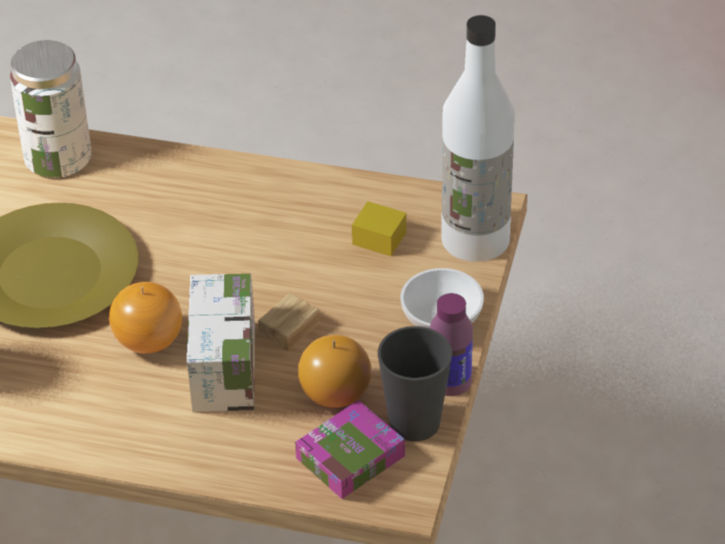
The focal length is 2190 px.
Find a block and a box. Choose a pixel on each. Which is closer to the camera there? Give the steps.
Block: at (379, 228), depth ≈ 241.0 cm
Box: at (350, 449), depth ≈ 218.7 cm
Comparison: 218.7 < 241.0
Answer: box
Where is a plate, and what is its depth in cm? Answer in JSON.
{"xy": [62, 263], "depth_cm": 241.8}
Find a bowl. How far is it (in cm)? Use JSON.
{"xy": [432, 286], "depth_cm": 236.8}
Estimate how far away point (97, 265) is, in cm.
241.5
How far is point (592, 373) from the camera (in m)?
3.13
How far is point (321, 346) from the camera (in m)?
2.23
